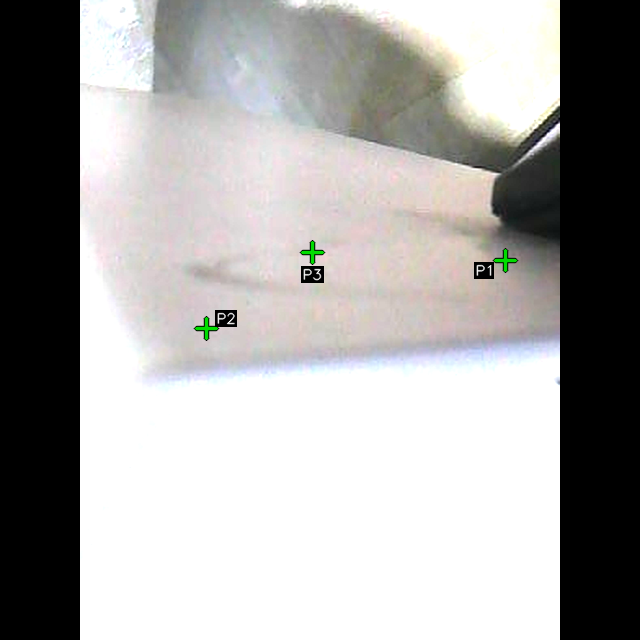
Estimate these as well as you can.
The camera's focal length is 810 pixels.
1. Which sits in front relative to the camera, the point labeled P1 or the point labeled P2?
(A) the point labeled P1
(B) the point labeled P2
B
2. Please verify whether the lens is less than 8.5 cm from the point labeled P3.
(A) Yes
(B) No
B
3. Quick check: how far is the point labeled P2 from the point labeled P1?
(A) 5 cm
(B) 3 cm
A
